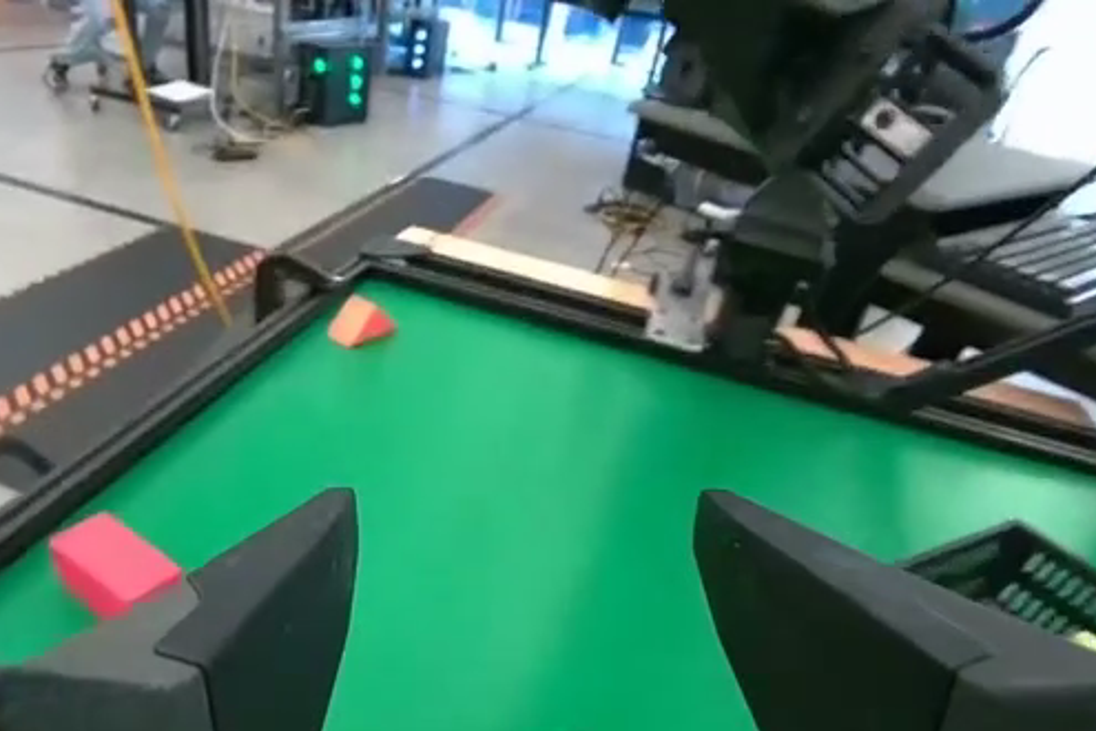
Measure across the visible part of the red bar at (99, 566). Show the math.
Physical size ≈ 4.8 cm
Endpoints: (65, 587), (144, 540)
Apparent size = √((144 - 65)² + (587 - 540)²) = 92 px
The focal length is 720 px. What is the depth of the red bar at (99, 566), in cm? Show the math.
Distance = focal length · physical size / apparent size = 720 · 4.8 / 92 = 37.6 cm
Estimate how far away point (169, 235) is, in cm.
281.7
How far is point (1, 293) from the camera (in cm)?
227.1
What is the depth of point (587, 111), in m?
5.464
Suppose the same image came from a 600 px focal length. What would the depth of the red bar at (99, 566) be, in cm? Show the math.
Distance = focal length · physical size / apparent size = 600 · 4.8 / 92 = 31.3 cm
